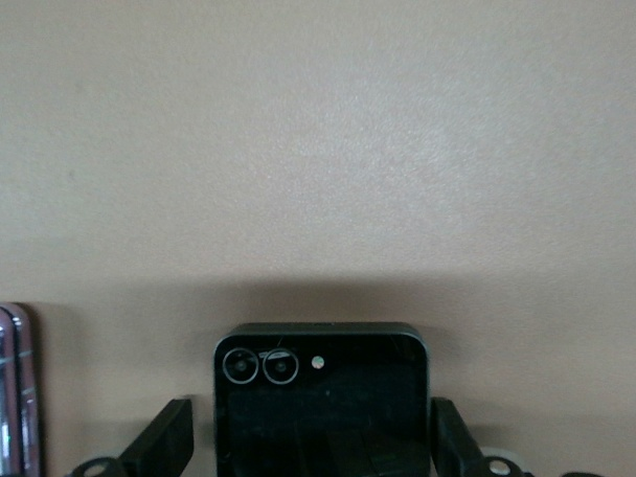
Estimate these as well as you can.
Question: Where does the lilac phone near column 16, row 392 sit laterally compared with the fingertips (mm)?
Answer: 102 millimeters to the left.

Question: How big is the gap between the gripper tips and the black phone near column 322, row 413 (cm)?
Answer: 3.2 centimeters.

